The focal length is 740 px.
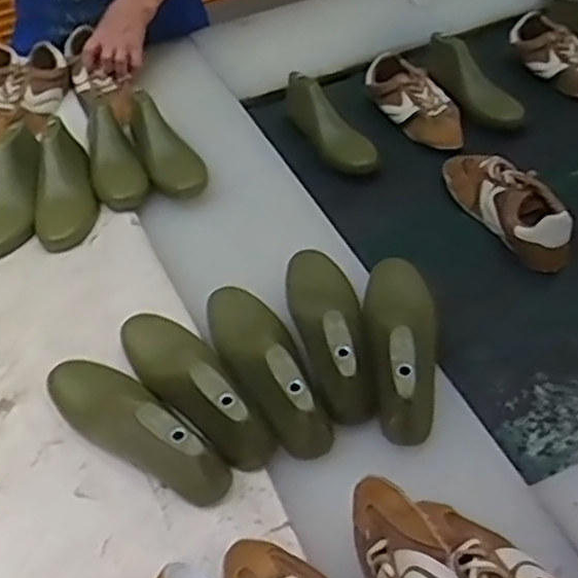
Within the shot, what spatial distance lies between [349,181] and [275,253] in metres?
0.235

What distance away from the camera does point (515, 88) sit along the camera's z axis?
4.249 ft

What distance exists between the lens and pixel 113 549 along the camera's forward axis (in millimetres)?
710

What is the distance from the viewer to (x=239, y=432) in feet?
2.459

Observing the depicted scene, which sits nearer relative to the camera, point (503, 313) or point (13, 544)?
point (13, 544)

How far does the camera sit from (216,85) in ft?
4.310

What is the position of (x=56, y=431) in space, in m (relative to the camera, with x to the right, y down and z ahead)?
(-0.252, 0.154, 0.802)

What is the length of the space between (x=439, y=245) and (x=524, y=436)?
1.062ft

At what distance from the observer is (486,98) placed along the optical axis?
1.281 metres

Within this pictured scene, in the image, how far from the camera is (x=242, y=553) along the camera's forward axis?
664 millimetres

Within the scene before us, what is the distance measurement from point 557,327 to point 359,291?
0.254 metres

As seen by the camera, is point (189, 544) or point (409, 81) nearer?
point (189, 544)

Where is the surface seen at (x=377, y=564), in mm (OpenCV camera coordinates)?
(76, 236, 627)

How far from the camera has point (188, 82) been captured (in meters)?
1.338

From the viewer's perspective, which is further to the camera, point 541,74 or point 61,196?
point 541,74

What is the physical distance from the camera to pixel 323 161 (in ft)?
3.845

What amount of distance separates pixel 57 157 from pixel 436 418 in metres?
0.656

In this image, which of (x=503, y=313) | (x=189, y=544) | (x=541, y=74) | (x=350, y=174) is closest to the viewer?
(x=189, y=544)

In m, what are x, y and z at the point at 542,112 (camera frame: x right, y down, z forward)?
(0.429, -0.299, 1.258)

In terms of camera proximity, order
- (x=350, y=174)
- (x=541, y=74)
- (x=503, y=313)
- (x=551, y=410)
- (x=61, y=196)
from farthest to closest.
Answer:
(x=541, y=74)
(x=350, y=174)
(x=61, y=196)
(x=503, y=313)
(x=551, y=410)

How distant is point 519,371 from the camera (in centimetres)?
87.5

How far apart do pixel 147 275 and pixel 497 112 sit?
0.698 m

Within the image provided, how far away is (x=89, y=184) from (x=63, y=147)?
82 millimetres
